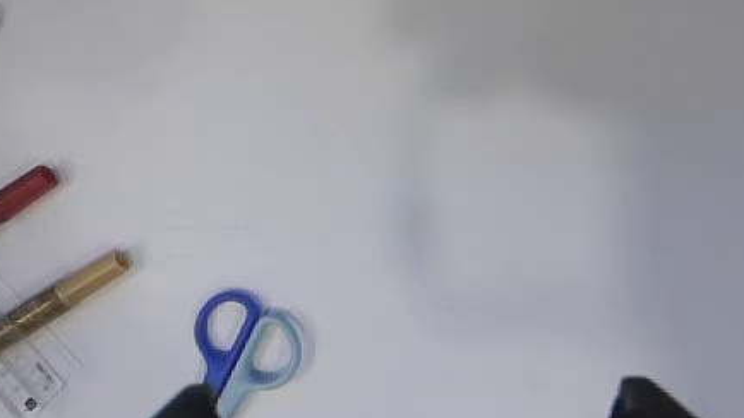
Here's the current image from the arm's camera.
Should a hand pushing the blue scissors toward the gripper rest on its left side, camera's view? yes
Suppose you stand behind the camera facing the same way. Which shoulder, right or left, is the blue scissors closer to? left
